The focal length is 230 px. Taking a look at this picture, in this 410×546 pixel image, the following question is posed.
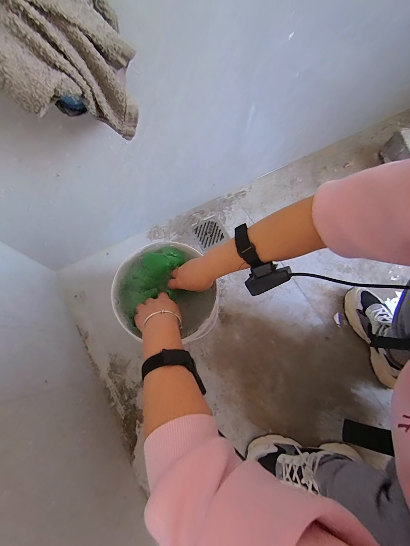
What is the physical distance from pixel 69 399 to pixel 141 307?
8.58 inches

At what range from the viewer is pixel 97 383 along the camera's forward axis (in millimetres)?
563

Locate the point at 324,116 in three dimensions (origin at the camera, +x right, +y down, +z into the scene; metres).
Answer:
(0.503, -0.660, 0.970)

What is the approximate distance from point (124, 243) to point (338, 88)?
93.6cm

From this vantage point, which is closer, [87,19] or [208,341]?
[87,19]

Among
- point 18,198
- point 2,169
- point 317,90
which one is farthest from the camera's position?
point 317,90

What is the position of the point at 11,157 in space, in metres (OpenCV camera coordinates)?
(-0.303, -0.181, 0.360)

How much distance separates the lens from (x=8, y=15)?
20.0 cm

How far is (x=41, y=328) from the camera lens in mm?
467

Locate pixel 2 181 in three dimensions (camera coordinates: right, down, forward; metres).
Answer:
(-0.333, -0.151, 0.379)

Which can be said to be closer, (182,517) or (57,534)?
(182,517)

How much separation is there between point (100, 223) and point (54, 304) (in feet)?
0.757

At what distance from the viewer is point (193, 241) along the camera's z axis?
71.1 centimetres

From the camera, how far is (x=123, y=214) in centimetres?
61.4

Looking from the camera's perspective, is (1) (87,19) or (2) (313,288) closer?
(1) (87,19)

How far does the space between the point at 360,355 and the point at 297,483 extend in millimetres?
337

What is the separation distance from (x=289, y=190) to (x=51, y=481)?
87.8 cm

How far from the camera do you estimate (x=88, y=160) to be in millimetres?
431

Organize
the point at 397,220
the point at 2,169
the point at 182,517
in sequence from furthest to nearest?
the point at 2,169 → the point at 397,220 → the point at 182,517

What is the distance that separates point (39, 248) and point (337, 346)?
0.798m

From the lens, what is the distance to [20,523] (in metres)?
0.249

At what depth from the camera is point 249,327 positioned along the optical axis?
633mm

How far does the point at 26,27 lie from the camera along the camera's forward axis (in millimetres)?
209
